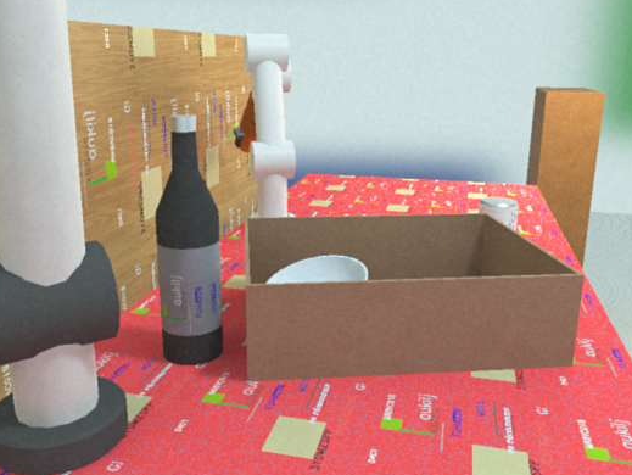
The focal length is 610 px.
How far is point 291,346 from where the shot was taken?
718 millimetres

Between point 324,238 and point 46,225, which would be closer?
point 46,225

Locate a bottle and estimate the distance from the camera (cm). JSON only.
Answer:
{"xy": [189, 256], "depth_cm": 72.0}

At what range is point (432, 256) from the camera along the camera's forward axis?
1.03 meters

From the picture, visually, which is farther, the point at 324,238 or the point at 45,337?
the point at 324,238

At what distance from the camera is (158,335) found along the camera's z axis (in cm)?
83.9

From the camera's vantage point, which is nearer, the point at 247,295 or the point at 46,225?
the point at 46,225

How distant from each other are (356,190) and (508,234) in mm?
844

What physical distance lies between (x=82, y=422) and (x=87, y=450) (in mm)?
27

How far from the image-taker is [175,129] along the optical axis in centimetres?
70.1

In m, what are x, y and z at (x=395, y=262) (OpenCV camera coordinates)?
(0.131, 0.041, 1.022)

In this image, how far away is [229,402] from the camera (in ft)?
2.23

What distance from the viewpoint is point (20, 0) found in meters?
0.46

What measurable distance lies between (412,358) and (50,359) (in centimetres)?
40.2

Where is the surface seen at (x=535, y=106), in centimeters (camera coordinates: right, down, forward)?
(94.2, -56.3, 264.2)

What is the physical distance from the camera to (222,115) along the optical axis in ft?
5.45

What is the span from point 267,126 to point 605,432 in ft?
2.79

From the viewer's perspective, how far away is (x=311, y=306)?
2.317 ft
